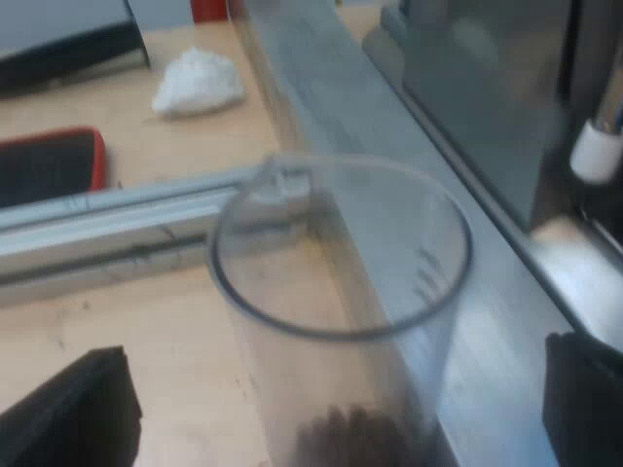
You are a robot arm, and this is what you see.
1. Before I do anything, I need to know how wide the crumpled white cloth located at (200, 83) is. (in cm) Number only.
5.0
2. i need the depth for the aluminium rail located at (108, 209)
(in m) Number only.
0.260
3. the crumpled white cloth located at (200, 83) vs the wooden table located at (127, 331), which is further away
crumpled white cloth
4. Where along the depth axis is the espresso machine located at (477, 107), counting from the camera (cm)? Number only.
22.6
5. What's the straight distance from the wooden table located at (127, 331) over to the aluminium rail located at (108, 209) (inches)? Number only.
2.2
